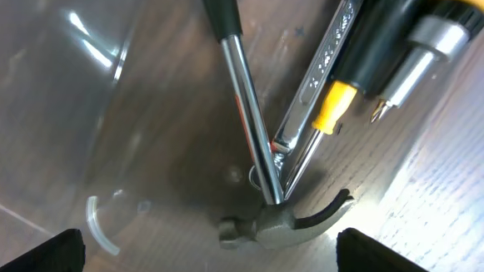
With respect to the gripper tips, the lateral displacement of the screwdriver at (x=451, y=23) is 9.0 cm to the right.
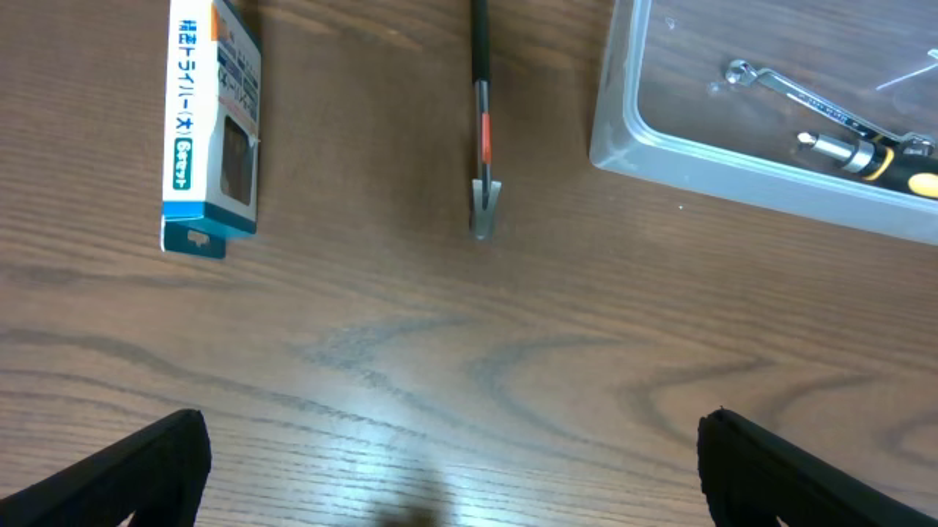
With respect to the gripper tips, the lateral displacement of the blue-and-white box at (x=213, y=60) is 13.7 cm to the left.
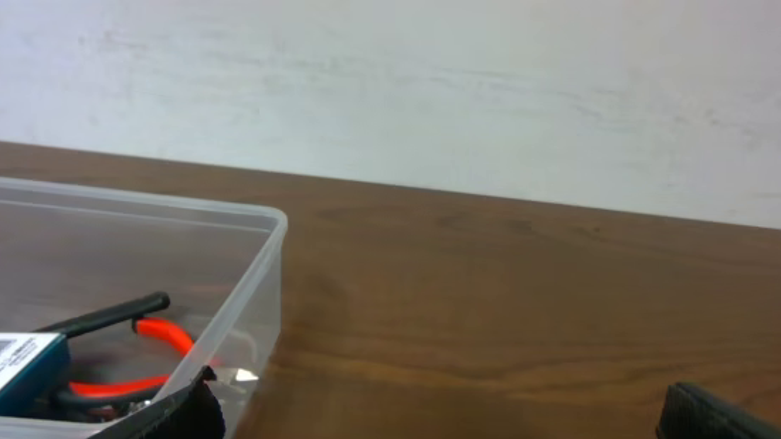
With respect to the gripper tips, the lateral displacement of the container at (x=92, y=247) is 25.0 cm to the left.
